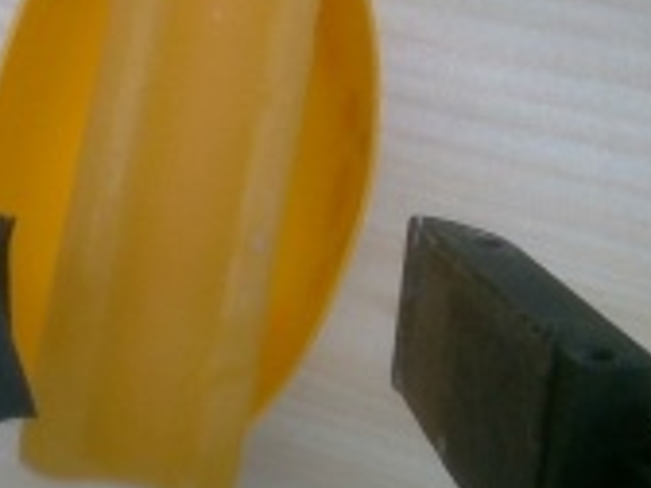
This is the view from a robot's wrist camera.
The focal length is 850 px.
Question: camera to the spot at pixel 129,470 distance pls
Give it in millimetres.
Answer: I'd say 130 millimetres.

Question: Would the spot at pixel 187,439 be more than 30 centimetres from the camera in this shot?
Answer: Nope

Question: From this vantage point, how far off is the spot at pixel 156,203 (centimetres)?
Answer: The spot at pixel 156,203 sits about 12.9 centimetres away.

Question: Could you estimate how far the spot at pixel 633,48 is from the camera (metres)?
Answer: About 0.223 metres from the camera.

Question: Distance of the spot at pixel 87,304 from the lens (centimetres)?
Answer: Somewhere near 12.8 centimetres.

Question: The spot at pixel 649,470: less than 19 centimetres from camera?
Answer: Yep

